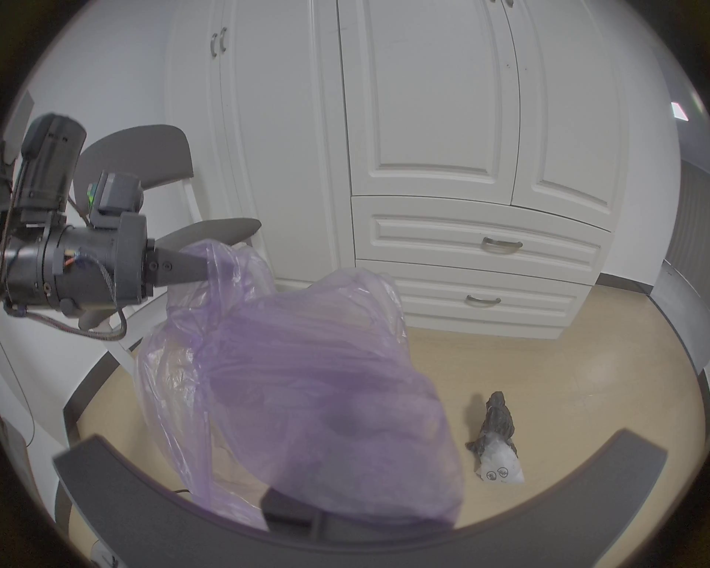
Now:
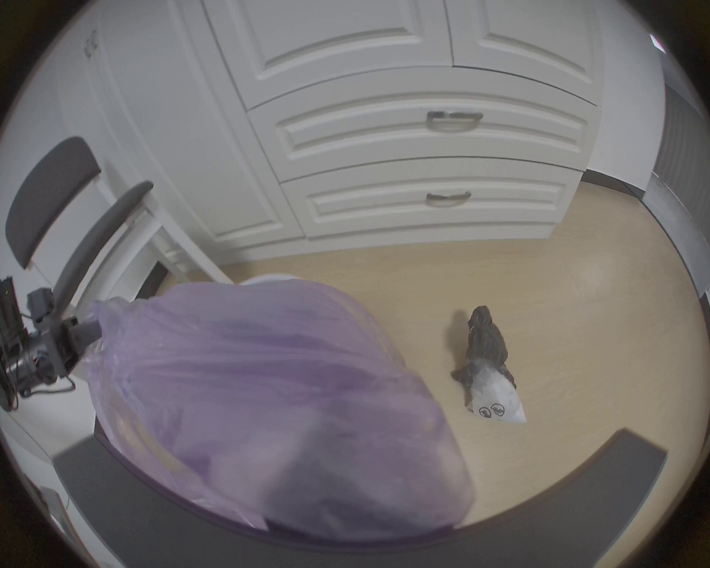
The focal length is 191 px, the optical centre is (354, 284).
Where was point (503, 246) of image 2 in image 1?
[518, 343]
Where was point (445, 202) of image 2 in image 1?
[480, 304]
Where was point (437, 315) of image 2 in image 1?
[459, 395]
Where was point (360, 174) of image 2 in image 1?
[422, 270]
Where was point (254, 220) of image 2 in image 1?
[318, 278]
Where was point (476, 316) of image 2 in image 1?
[493, 399]
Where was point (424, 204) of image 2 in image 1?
[463, 302]
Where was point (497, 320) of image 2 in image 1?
[507, 404]
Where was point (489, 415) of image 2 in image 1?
[495, 477]
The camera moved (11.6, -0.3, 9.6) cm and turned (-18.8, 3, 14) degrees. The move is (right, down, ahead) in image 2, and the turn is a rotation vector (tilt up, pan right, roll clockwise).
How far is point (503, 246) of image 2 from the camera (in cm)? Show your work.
Match in image 1: (518, 343)
Lens distortion: too large to triangulate
Depth by eye ≈ 48.9 cm
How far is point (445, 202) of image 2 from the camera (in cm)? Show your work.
Match in image 1: (480, 304)
Lens distortion: too large to triangulate
Depth by eye ≈ 42.6 cm
